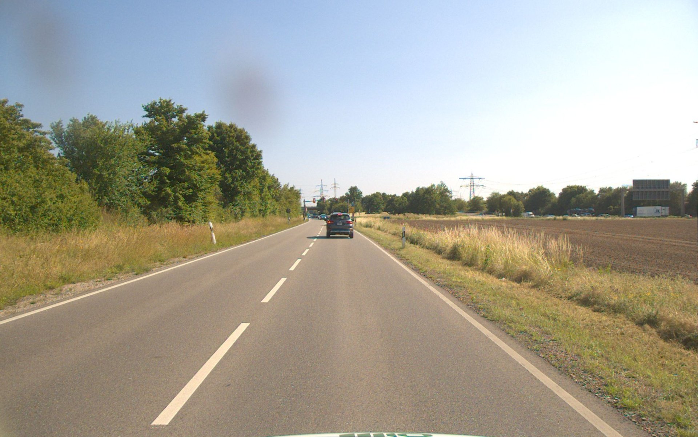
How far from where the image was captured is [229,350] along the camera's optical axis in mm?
6524

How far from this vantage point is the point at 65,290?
11.6m

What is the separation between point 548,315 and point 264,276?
7202 mm

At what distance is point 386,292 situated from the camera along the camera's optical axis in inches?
464

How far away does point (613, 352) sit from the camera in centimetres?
678

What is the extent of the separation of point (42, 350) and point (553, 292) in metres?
9.51

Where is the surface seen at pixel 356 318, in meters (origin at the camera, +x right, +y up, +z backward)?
(0.02, -1.47, -8.80)

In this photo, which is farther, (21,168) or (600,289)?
(21,168)

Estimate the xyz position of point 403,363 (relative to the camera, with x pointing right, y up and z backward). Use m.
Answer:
(0.50, -1.46, -6.05)

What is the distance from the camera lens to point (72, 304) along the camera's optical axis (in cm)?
960

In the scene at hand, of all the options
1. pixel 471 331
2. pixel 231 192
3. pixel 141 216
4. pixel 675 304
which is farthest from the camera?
pixel 231 192

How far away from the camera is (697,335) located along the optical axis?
753cm

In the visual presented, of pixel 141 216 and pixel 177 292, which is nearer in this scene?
pixel 177 292

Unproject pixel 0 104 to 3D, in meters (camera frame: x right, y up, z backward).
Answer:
(-10.98, 3.27, -18.22)

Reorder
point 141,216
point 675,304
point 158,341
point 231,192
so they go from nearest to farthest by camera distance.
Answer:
point 158,341 → point 675,304 → point 141,216 → point 231,192

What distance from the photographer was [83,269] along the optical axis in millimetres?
14039

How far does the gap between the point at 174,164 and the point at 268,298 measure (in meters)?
23.4

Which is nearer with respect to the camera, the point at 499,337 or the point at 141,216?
the point at 499,337

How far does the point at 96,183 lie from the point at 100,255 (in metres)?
13.3

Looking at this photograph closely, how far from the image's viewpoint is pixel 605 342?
7.42 metres

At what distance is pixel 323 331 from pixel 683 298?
20.4 ft

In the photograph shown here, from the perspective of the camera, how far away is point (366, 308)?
959cm

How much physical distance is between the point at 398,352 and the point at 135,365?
2778 millimetres
